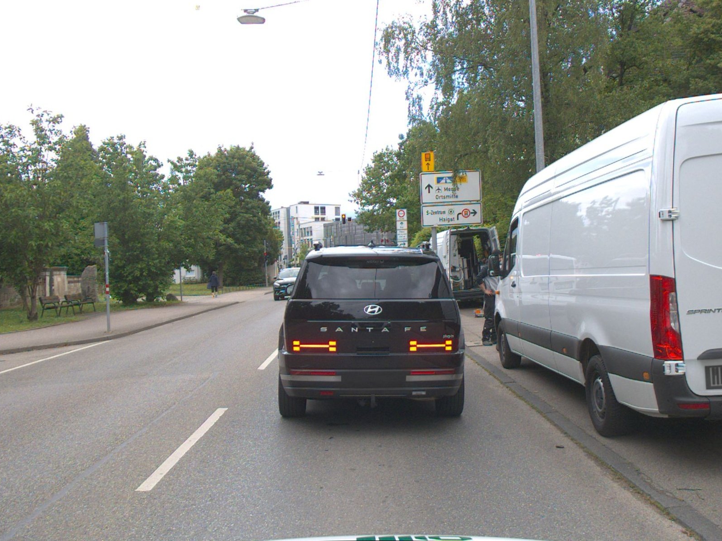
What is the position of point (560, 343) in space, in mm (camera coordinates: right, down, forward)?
(2129, 745, 7735)

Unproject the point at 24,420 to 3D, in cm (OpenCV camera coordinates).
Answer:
(-359, 153, 787)

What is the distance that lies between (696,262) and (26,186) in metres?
22.6

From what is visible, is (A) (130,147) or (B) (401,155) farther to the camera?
(B) (401,155)

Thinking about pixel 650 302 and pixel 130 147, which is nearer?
pixel 650 302

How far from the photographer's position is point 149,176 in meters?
34.4

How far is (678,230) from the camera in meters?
5.04

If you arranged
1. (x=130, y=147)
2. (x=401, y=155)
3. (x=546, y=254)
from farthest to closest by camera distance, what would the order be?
(x=401, y=155)
(x=130, y=147)
(x=546, y=254)

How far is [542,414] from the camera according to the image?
297 inches

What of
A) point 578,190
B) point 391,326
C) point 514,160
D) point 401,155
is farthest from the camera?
point 401,155

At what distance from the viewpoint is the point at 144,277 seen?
34.0 meters

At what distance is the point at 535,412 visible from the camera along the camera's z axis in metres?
7.72

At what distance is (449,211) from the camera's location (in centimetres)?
2402

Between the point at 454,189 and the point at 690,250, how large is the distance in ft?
62.7

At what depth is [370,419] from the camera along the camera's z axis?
678 centimetres

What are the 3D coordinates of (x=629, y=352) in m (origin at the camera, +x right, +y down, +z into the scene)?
(2.13, 0.62, 5.74)

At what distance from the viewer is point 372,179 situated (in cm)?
6372

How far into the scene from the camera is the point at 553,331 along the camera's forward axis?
7.95m

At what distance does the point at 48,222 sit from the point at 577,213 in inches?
791

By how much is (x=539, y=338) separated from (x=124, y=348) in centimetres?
1065

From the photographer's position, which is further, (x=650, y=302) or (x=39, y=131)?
(x=39, y=131)

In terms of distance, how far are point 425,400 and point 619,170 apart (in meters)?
2.63

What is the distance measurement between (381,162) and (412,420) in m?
57.6
